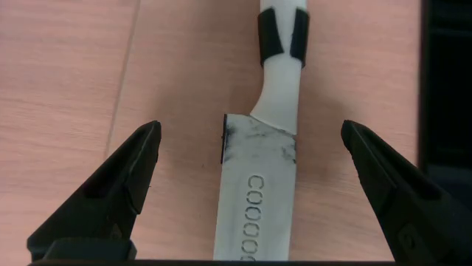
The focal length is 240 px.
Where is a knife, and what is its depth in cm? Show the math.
Pixel: (259, 133)
Opposite edges: (224, 126), (296, 133)
Size in the image = sqrt((296 - 224)^2 + (133 - 126)^2) = 72 px
Real size: about 4.5 cm
Depth = focal length * real size / size in the image = 240 * 4.5 / 72 = 15.0 cm
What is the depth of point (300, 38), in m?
0.163
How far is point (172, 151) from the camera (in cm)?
17.6
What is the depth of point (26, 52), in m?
0.195
